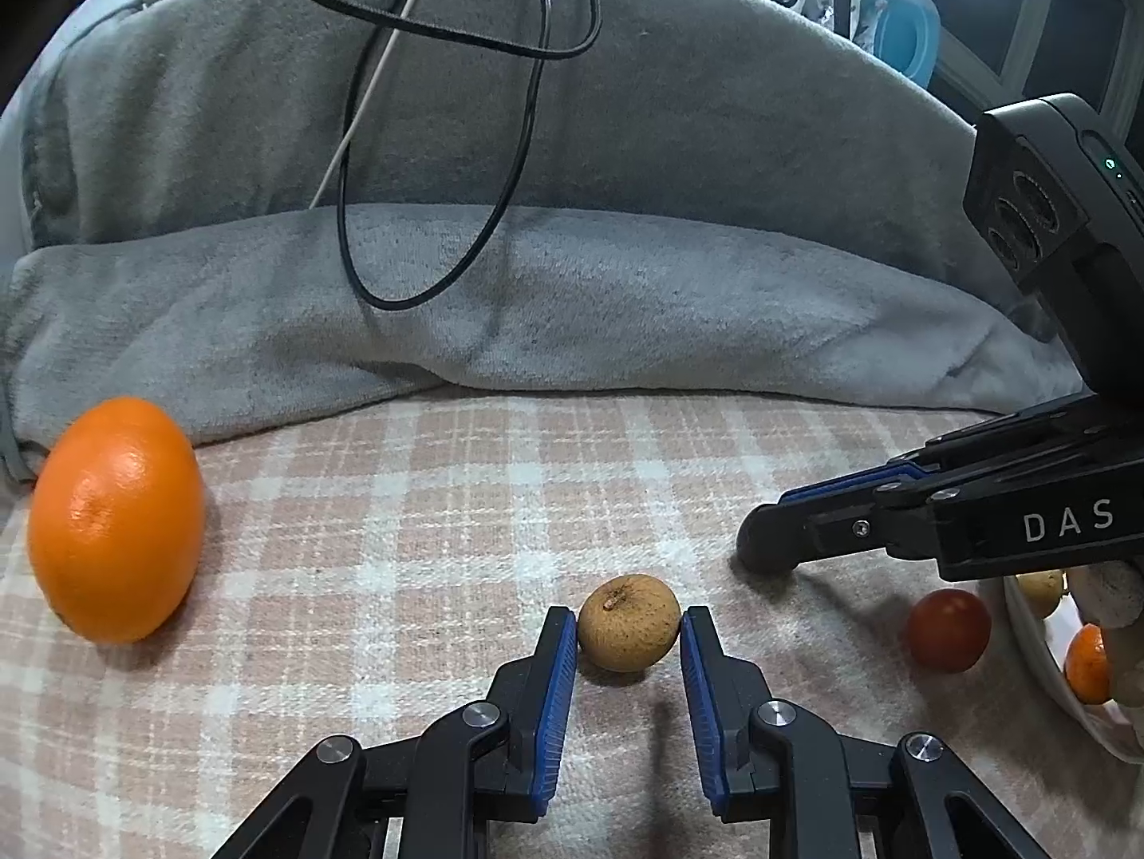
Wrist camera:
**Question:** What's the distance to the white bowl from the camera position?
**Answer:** About 0.128m.

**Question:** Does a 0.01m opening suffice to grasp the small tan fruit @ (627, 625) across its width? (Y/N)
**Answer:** N.

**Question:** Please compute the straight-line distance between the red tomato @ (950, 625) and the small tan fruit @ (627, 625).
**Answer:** About 0.115m.

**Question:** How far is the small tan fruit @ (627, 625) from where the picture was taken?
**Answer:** About 0.113m.

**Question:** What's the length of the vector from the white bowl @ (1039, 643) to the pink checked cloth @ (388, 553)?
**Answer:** About 0.228m.

